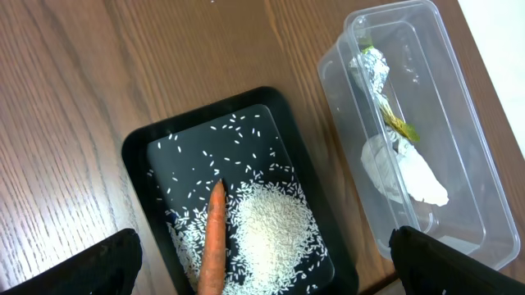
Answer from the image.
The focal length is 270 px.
gripper has to go right for the carrot?
a. No b. Yes

a

gripper has to go right for the white tissue?
a. No b. Yes

b

I need the approach-axis distance from the fingertips to the black tray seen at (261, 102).
a. 5.3in b. 19.0in c. 10.0in d. 36.1in

c

Tell me whether the carrot is above or below the gripper axis in the wrist view, and how far.
a. 6.3in down b. 6.3in up

a

Robot self-check: advance 12in in gripper direction; still short of the carrot?
a. No b. Yes

a

